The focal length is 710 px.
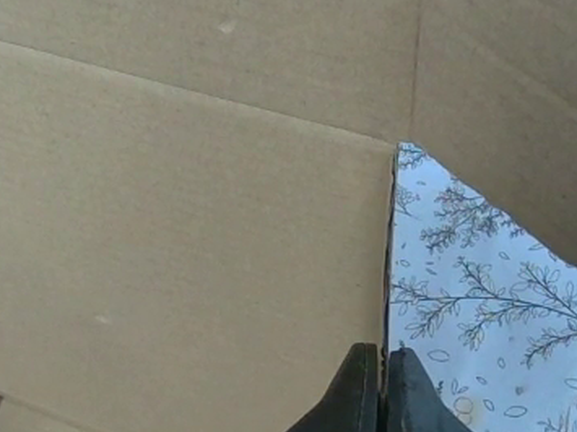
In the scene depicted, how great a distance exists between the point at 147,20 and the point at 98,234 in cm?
7.8

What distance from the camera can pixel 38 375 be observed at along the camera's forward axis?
11.98 inches

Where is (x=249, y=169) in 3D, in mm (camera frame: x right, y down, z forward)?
(-8, -10, 158)

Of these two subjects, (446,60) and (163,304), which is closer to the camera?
(446,60)

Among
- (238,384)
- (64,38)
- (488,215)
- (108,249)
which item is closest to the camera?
(64,38)

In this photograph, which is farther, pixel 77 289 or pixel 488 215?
pixel 488 215

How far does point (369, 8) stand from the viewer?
119 millimetres

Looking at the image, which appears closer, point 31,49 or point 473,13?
point 473,13

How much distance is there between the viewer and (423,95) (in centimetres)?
12.5

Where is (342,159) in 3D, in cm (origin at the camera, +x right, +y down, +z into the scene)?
(1.1, -1.1, 14.4)

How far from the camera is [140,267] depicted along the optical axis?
0.20 metres

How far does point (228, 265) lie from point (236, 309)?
1.8cm

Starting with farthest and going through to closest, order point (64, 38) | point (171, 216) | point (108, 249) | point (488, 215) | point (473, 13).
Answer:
point (488, 215)
point (108, 249)
point (171, 216)
point (64, 38)
point (473, 13)

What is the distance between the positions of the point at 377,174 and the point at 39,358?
0.20 meters

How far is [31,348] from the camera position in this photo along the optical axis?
0.943ft

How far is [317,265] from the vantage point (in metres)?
0.17

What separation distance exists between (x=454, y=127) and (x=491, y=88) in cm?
1.1

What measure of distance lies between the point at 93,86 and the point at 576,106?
101mm

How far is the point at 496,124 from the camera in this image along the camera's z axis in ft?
0.40

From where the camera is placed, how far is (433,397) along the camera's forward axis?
107 mm

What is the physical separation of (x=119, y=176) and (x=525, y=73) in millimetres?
104

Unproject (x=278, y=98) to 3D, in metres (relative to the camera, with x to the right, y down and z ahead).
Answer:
(-0.001, -0.023, 0.140)

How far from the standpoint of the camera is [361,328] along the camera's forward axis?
0.18m
